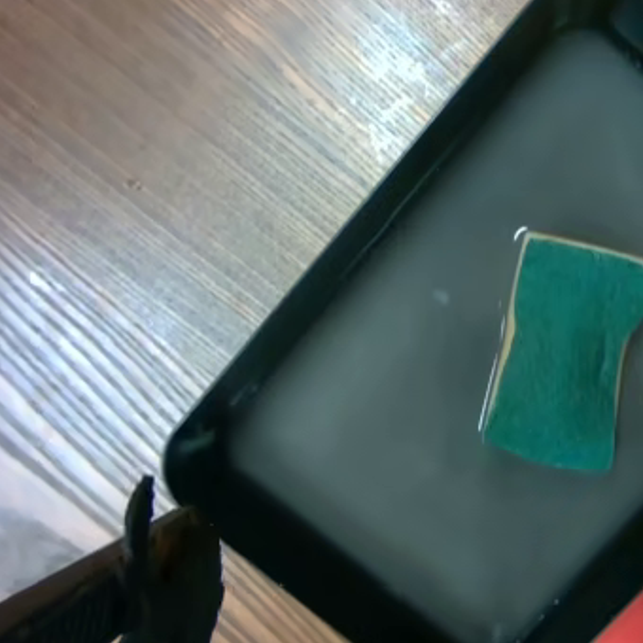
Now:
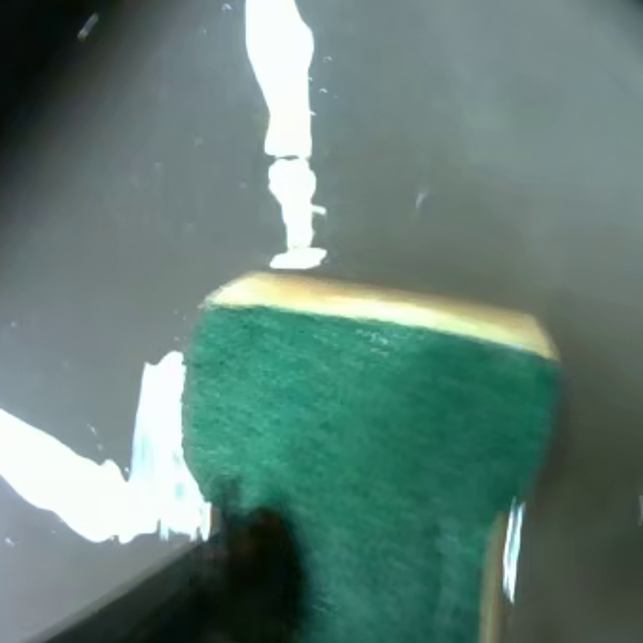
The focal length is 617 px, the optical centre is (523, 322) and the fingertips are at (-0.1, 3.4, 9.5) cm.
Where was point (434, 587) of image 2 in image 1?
[600, 360]
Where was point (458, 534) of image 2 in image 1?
[611, 339]
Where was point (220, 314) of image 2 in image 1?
[537, 241]
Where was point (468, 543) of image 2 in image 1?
[615, 343]
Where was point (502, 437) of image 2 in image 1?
[634, 297]
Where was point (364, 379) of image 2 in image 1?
[585, 270]
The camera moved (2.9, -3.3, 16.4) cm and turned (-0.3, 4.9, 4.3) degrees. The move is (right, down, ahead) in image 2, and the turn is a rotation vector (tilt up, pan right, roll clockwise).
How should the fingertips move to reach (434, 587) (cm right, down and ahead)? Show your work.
Same point in image 1: (600, 360)
Lens distortion: small
Corrected for the turn = (600, 360) rotated by (0.3, -4.9, -4.3) degrees = (549, 353)
Disparity in y = 353 - 587 = -234 px
Pixels from centre = 353 - 322 = 31 px
Depth = (focal length * move down - pixels from centre * move ahead) / disparity = (617 * (-3.3) - 31 * 16.4) / (-234) = (-2036.1 - 508.4) / (-234) = -2544.5 / (-234) = 10.9 cm
Right of the camera = (x - centre x) * depth / focal length = (434 - 523) * 10.9 / 617 = -1.6 cm
Down from the camera = (y - centre y) * depth / focal length = (587 - 322) * 10.9 / 617 = 4.7 cm
Offset = (right, down, depth) - fingertips = (-1.6, 4.7, 10.9) - (-0.1, 3.4, 9.5) = (-1.5, 1.3, 1.4) cm
Would the fingertips close on that exact spot? no
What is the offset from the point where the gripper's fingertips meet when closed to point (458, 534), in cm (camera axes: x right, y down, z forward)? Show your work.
Same point in image 1: (611, 339)
Lens distortion: small
Corrected for the turn = (611, 339) rotated by (0.3, -4.9, -4.3) degrees = (559, 331)
Disparity in y = 331 - 534 = -203 px
Pixels from centre = 331 - 322 = 9 px
Depth = (focal length * move down - pixels from centre * move ahead) / disparity = (617 * (-3.3) - 9 * 16.4) / (-203) = (-2036.1 - 147.6) / (-203) = -2183.7 / (-203) = 10.8 cm
Right of the camera = (x - centre x) * depth / focal length = (458 - 523) * 10.8 / 617 = -1.1 cm
Down from the camera = (y - centre y) * depth / focal length = (534 - 322) * 10.8 / 617 = 3.7 cm
Offset = (right, down, depth) - fingertips = (-1.1, 3.7, 10.8) - (-0.1, 3.4, 9.5) = (-1.0, 0.3, 1.3) cm
Would the fingertips close on that exact spot? maybe
